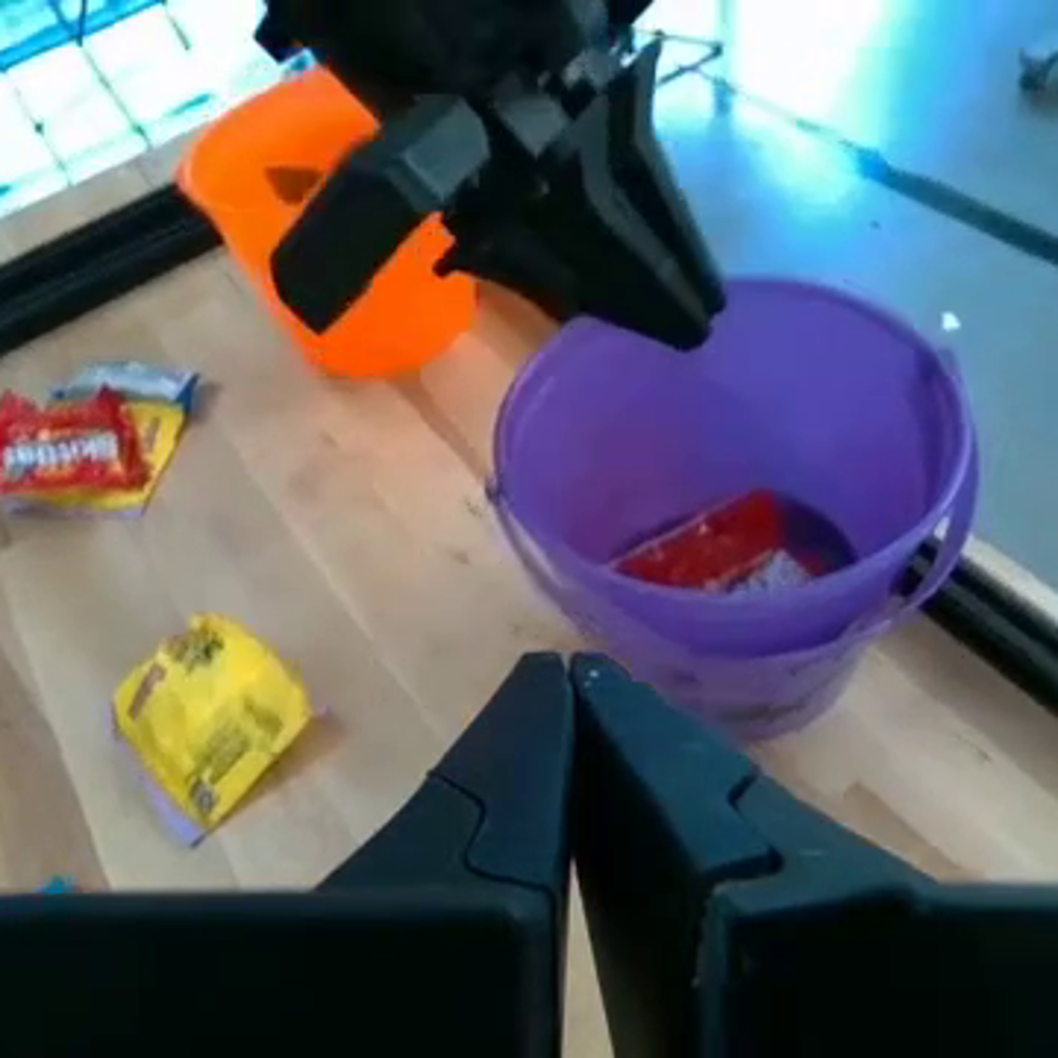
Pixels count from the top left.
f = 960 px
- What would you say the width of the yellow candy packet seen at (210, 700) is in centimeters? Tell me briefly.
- About 6.8 cm.
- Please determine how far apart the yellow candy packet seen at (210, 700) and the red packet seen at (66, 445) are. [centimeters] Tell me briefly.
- It's about 19.2 cm.
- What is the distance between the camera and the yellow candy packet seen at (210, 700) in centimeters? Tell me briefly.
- It's about 38.6 cm away.
